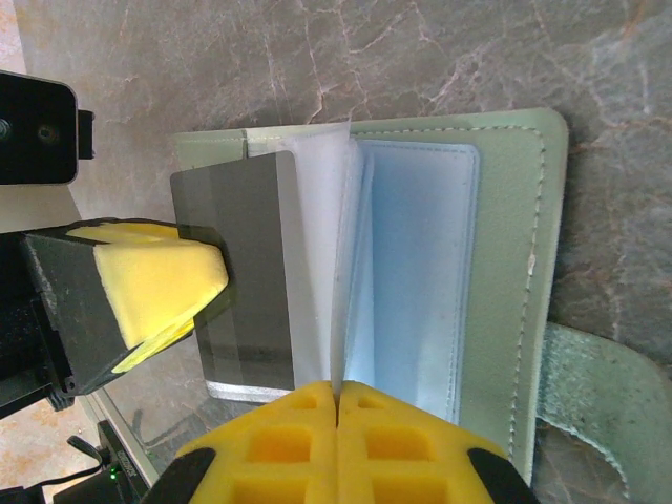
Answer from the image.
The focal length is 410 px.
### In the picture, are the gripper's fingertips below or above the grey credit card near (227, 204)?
Below.

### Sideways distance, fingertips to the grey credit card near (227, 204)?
Left: 0.038 m.

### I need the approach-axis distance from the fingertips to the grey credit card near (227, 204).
Approximately 0.060 m.

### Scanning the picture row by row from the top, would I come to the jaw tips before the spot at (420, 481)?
Yes.

